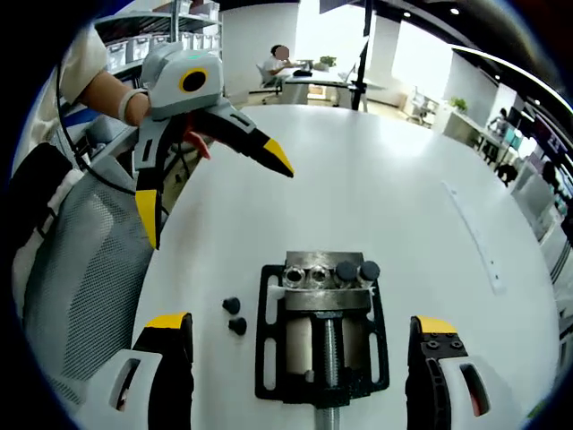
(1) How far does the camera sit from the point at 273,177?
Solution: 0.325 metres
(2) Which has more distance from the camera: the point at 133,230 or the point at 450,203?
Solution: The point at 450,203
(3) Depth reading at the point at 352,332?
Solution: 0.150 metres
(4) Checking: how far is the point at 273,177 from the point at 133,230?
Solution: 0.256 metres
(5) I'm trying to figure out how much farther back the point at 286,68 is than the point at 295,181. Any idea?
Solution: 2.124 metres
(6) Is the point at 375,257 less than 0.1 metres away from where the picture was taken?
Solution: No
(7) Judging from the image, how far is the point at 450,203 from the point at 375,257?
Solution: 0.262 metres
